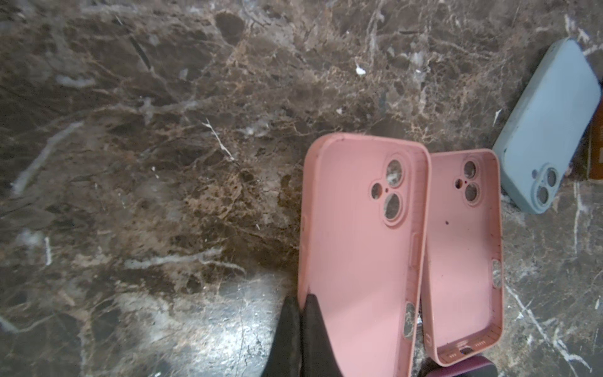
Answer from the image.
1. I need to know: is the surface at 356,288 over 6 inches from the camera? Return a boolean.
False
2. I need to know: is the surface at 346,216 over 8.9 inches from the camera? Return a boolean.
False
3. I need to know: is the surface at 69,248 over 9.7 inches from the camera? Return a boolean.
False
